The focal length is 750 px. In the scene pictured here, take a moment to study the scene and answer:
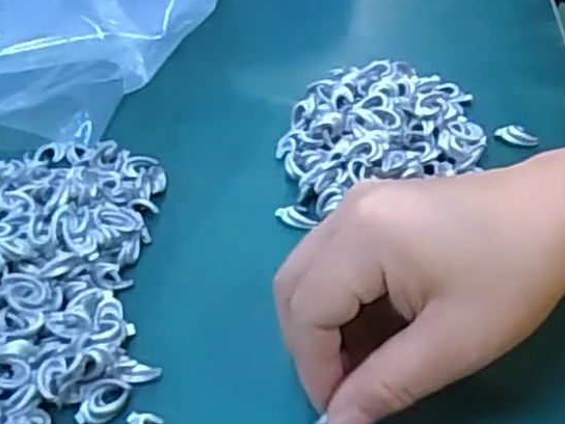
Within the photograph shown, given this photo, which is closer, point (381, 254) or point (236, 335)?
point (381, 254)

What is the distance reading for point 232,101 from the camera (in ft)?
1.428

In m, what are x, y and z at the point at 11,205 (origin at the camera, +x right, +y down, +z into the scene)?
(-0.131, -0.004, 0.373)

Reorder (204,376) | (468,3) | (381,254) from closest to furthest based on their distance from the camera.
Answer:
(381,254), (204,376), (468,3)

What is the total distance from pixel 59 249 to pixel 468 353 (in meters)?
0.196

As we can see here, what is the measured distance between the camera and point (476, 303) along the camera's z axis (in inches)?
9.67

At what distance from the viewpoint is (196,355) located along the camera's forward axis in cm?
32.2

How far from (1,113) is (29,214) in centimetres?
10.7

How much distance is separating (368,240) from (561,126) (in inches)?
7.76

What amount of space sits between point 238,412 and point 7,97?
0.815 feet

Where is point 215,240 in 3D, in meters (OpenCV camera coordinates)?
(-0.032, 0.013, 0.370)

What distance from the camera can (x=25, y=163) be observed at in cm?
40.9

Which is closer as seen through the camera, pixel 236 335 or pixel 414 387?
pixel 414 387

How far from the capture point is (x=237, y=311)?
33.7cm

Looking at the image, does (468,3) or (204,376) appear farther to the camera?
(468,3)

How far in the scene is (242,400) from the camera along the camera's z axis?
0.307 meters

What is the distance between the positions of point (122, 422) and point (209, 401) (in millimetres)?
34

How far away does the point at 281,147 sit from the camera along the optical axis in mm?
401

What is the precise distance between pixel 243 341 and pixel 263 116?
0.485ft

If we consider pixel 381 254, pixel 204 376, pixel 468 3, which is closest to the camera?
pixel 381 254

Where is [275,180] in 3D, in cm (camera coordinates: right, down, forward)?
(-0.3, -1.7, 39.5)

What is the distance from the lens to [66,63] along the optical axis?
0.420 metres

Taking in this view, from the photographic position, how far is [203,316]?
0.337 meters
